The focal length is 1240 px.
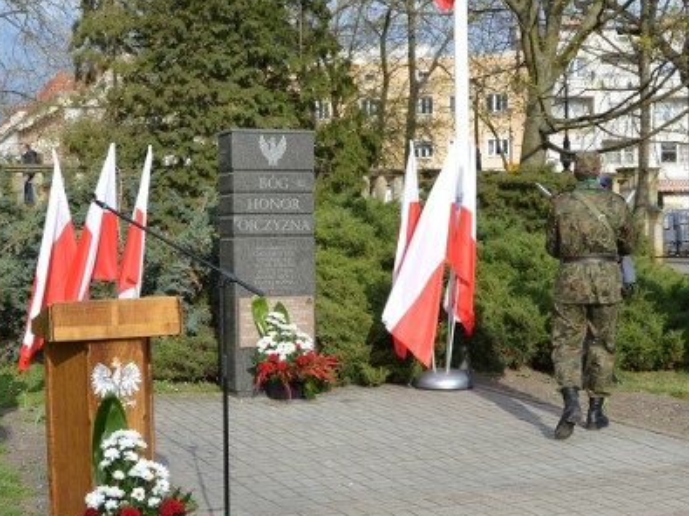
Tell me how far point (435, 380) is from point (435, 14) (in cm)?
992

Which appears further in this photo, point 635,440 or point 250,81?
point 250,81

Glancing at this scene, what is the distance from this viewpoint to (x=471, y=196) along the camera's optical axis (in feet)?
37.2

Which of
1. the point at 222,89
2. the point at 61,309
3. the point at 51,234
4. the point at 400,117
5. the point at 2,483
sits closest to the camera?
the point at 61,309

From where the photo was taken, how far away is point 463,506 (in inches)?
292

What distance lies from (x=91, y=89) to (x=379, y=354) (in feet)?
59.7

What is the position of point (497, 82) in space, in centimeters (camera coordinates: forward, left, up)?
(2337, -286, 328)

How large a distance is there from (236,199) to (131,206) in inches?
176

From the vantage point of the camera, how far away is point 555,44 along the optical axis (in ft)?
61.7

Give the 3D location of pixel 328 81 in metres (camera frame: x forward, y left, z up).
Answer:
(30.65, 0.39, 4.36)

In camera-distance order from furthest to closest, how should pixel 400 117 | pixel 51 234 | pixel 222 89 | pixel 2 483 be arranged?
1. pixel 400 117
2. pixel 222 89
3. pixel 51 234
4. pixel 2 483

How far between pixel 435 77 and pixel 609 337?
39.9 metres

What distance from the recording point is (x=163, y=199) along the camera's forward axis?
53.6 feet

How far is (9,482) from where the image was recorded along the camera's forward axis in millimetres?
7908

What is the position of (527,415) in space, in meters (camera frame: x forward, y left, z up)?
(10.59, -1.56, -1.34)

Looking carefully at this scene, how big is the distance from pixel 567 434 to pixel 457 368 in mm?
3204

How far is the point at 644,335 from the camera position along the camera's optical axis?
1294 centimetres

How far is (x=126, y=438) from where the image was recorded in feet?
18.5

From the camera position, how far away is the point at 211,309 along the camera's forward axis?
13.4 metres

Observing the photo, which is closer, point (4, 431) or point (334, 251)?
point (4, 431)

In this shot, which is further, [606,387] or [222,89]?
[222,89]

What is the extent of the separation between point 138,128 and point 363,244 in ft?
39.3

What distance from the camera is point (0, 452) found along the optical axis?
8912mm
